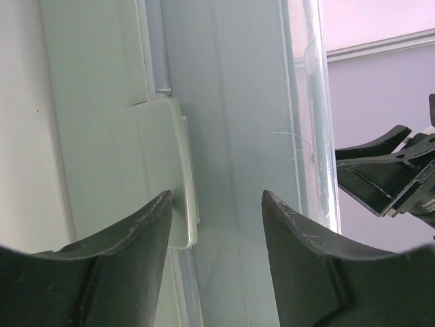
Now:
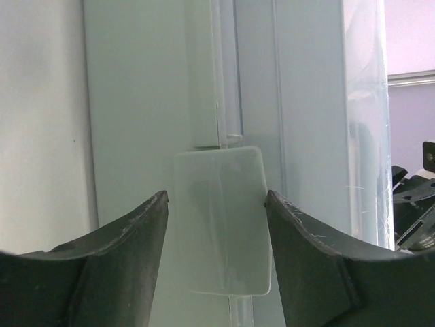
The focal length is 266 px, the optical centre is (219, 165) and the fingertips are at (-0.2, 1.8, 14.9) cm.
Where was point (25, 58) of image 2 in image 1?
out of view
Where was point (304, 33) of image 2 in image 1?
out of view
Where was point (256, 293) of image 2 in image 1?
[180, 247]
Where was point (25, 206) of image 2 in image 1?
out of view
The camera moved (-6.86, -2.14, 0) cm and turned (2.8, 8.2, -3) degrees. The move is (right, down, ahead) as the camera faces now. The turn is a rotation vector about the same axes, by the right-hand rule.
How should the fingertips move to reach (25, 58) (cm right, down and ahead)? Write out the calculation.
In image 1: out of view, so can't triangulate
Depth ≈ 15.1 cm
Right of the camera ≈ -11.2 cm
Down from the camera ≈ -6.1 cm
Offset = (right, down, depth) − fingertips = (-11.2, -6.1, 15.1) − (-0.2, 1.8, 14.9) = (-11.0, -7.9, 0.2) cm
Is that point where the fingertips would close? no
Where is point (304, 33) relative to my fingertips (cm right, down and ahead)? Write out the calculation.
In image 1: out of view, so can't triangulate
Depth ≈ 18.0 cm
Right of the camera = (x − centre x) × depth ÷ focal length = (304 − 219) × 18.0 ÷ 266 = 5.8 cm
Down from the camera = (y − centre y) × depth ÷ focal length = (33 − 165) × 18.0 ÷ 266 = -8.9 cm
Offset = (right, down, depth) − fingertips = (5.8, -8.9, 18.0) − (-0.2, 1.8, 14.9) = (6.0, -10.7, 3.1) cm
Is that point where the fingertips would close? no
